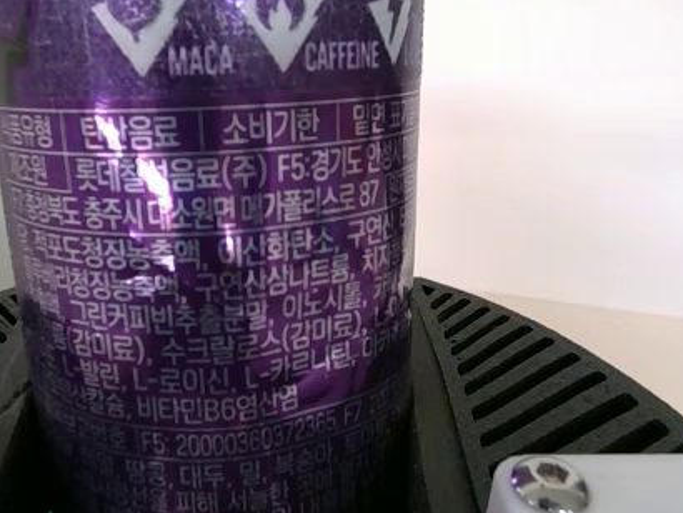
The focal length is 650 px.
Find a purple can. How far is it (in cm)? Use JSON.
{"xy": [200, 17], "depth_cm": 6.6}
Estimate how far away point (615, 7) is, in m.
0.32
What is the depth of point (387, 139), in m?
0.08
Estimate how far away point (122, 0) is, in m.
0.07
